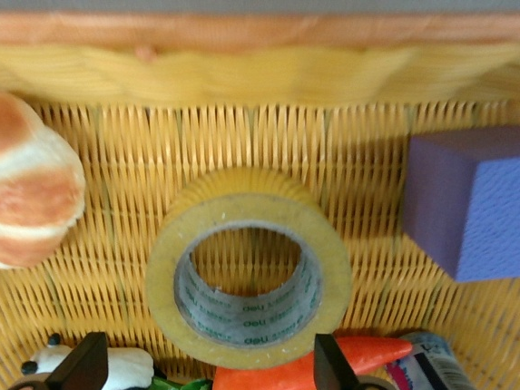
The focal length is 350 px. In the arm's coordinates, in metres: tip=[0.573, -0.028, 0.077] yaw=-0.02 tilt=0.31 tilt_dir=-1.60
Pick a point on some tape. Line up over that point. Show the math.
Tape: at (226, 330)
Where the gripper would land: (217, 267)
Offset right in the picture ≈ 0.006 m
Offset up in the picture ≈ -0.024 m
Picture right, in the arm's axes = (cos(yaw), sin(yaw)) = (cos(-0.02), sin(-0.02)) = (1.000, -0.020)
Picture up, in the arm's axes = (-sin(yaw), cos(yaw)) = (0.020, 1.000)
Move = offset right × picture right + offset up × picture up = 0.006 × (1.000, -0.020) + (-0.024) × (0.020, 1.000) = (0.006, -0.024) m
Goal = tip + move = (0.573, -0.028) + (0.006, -0.024) = (0.579, -0.052) m
Length of the move = √(0.006² + (-0.024)²) = 0.025 m
Lined up already (within 0.02 m)? 0.025 ≥ 0.02, so no
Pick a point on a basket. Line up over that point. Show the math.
Basket: at (321, 113)
Where the gripper would land: (217, 267)
Offset right in the picture ≈ 0.063 m
Offset up in the picture ≈ 0.099 m
Picture right, in the arm's axes = (cos(yaw), sin(yaw)) = (cos(-0.02), sin(-0.02)) = (1.000, -0.020)
Picture up, in the arm's axes = (-sin(yaw), cos(yaw)) = (0.020, 1.000)
Move = offset right × picture right + offset up × picture up = 0.063 × (1.000, -0.020) + 0.099 × (0.020, 1.000) = (0.065, 0.098) m
Goal = tip + move = (0.573, -0.028) + (0.065, 0.098) = (0.638, 0.070) m
Length of the move = √(0.065² + 0.098²) = 0.118 m
Lined up already (within 0.02 m)? 0.118 ≥ 0.02, so no
